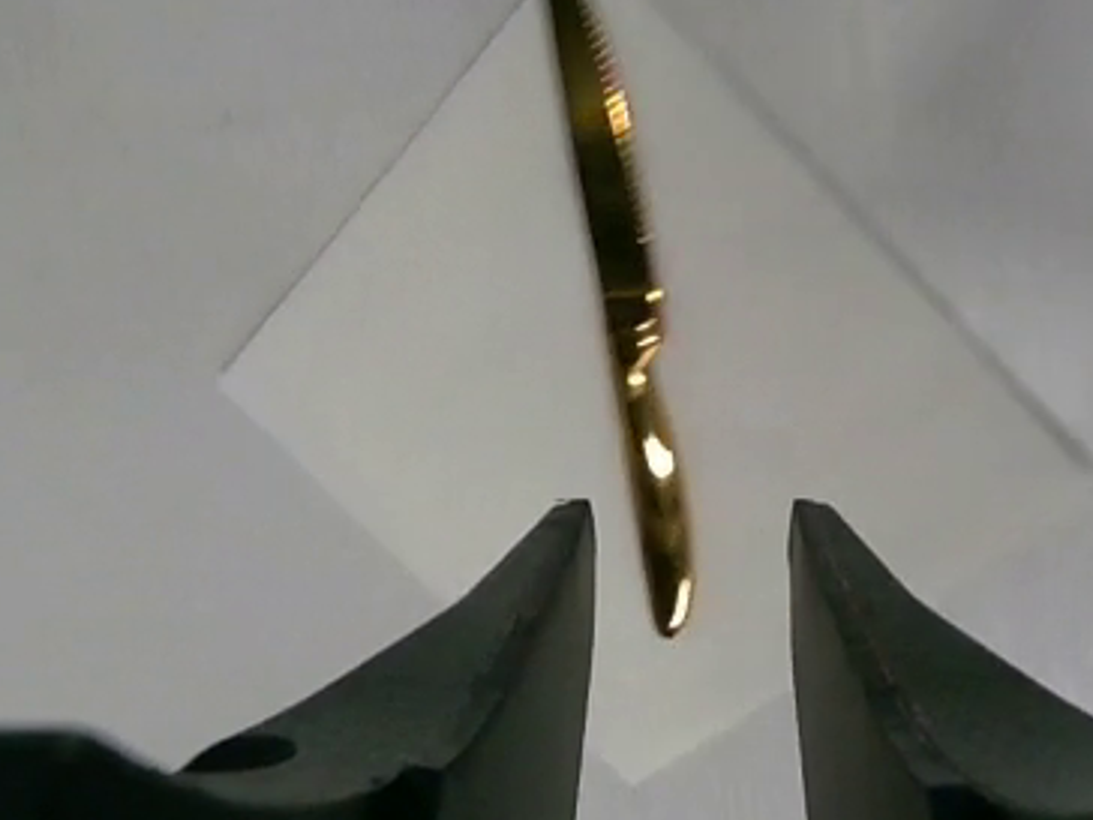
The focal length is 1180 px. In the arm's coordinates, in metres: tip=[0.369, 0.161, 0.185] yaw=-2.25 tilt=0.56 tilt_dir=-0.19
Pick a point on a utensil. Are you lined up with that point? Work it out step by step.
Utensil: at (623, 274)
Going straight down, the gripper lands at: (886, 215)
Offset right in the image ~ -0.073 m
Offset up in the image ~ -0.021 m
Image right, in the arm's axes = (cos(yaw), sin(yaw)) = (cos(-2.25), sin(-2.25)) = (-0.628, -0.778)
Image up, in the arm's axes = (-sin(yaw), cos(yaw)) = (0.778, -0.628)
Move = offset right * image right + offset up * image up = -0.073 * (-0.628, -0.778) + (-0.021) * (0.778, -0.628) = (0.030, 0.070) m
Goal = tip + move = (0.369, 0.161) + (0.030, 0.070) = (0.399, 0.231) m
Length of the move = sqrt(0.030**2 + 0.070**2) = 0.076 m
Lined up (within 0.02 m)? 0.076 >= 0.02, so no
